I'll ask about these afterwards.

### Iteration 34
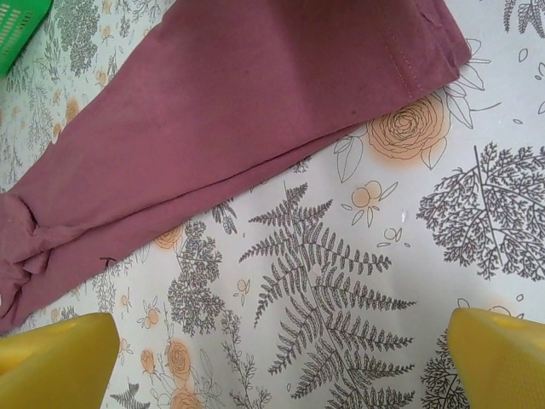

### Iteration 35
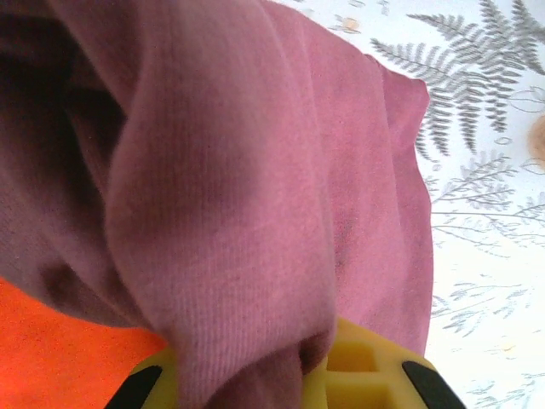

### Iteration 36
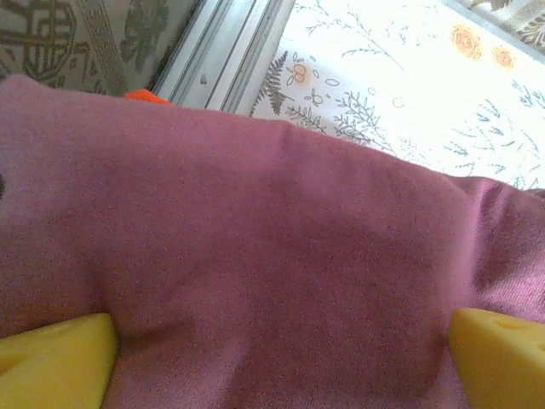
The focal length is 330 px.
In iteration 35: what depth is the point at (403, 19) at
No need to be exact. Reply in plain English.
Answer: Its depth is about 22 cm.
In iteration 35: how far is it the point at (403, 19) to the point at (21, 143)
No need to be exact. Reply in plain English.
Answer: About 23 cm.
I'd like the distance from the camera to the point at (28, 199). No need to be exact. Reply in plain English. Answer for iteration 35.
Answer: Approximately 8 cm.
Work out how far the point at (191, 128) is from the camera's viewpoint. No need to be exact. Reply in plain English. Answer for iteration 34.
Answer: Depth: 25 cm.
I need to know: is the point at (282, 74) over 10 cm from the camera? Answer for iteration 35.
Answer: Nope.
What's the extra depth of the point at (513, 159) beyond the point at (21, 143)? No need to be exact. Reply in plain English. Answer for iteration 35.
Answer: Around 14 cm, I think.
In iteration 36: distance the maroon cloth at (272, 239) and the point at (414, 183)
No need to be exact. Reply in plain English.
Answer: approx 4 cm
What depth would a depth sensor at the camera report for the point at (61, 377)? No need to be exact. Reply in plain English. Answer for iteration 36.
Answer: Approximately 7 cm.
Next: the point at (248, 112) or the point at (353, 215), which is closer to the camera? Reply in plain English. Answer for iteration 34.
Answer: The point at (353, 215).
